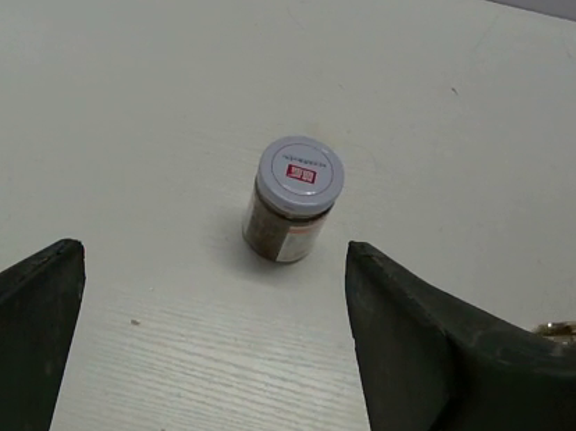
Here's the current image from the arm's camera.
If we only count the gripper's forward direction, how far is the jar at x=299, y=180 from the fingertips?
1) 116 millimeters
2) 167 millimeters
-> 2
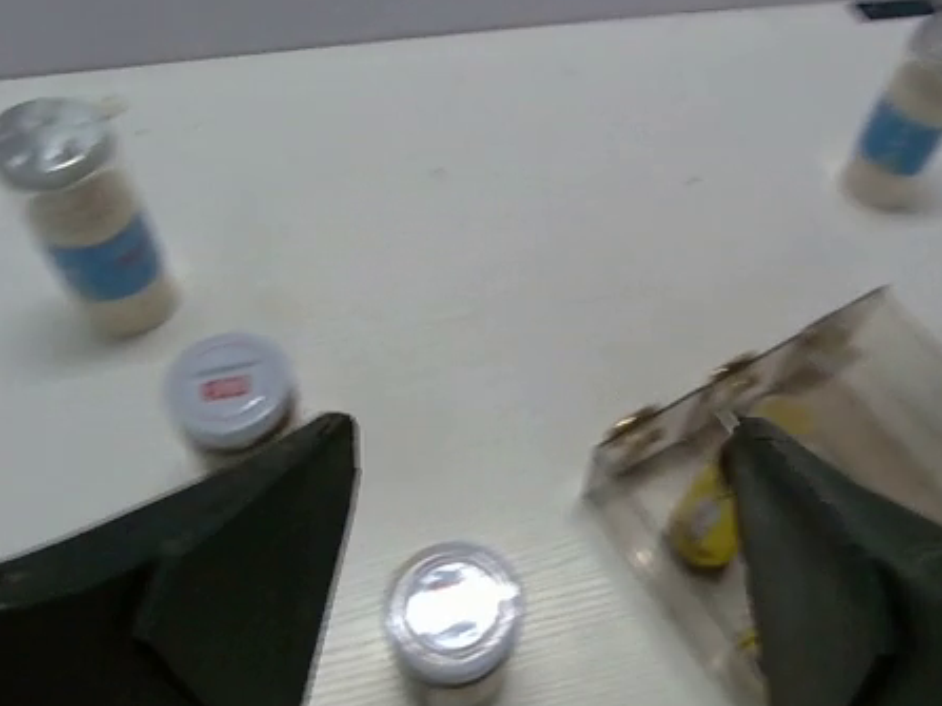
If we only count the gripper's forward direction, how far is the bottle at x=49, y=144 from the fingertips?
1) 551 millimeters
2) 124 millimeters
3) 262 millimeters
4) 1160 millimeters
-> 3
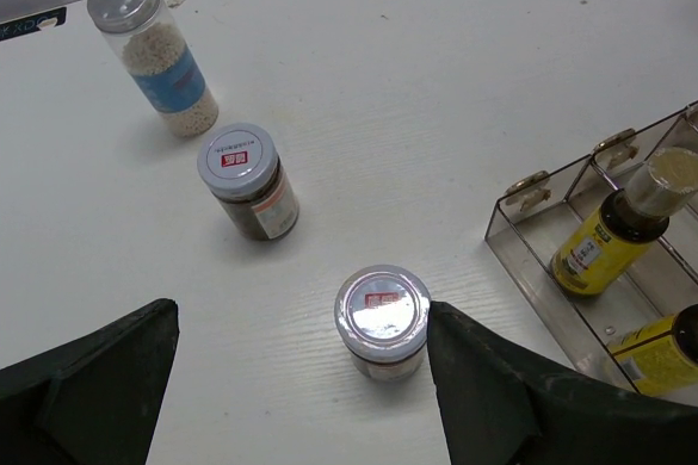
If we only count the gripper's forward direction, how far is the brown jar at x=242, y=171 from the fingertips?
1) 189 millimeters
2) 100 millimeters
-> 1
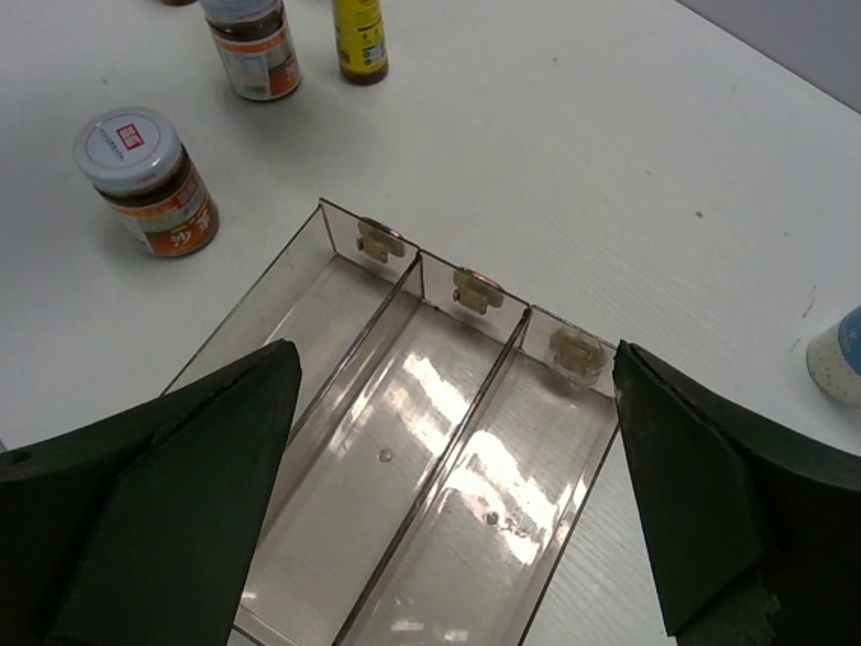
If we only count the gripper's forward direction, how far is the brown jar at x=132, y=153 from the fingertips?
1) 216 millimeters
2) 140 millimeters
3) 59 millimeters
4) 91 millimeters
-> 1
